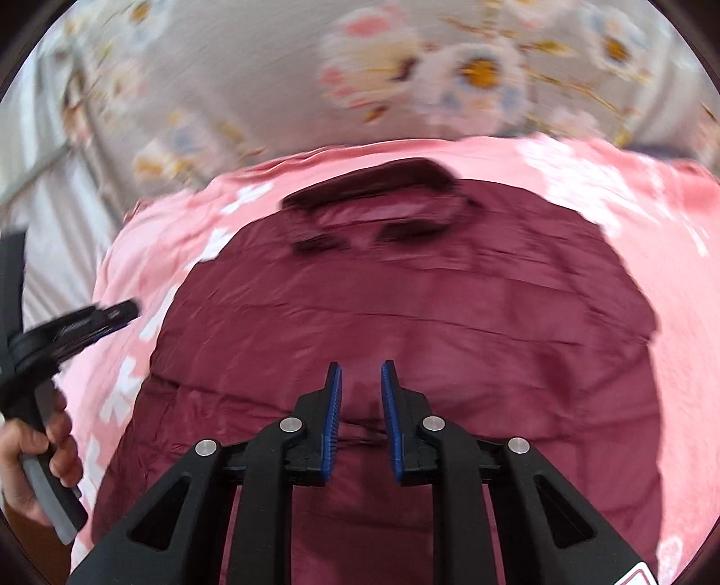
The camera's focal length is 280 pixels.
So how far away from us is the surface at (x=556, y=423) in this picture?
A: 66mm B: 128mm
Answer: B: 128mm
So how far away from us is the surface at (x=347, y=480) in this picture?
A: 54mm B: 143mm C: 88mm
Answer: B: 143mm
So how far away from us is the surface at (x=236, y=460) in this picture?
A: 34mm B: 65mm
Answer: B: 65mm
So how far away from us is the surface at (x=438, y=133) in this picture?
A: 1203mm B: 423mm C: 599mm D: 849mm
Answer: B: 423mm
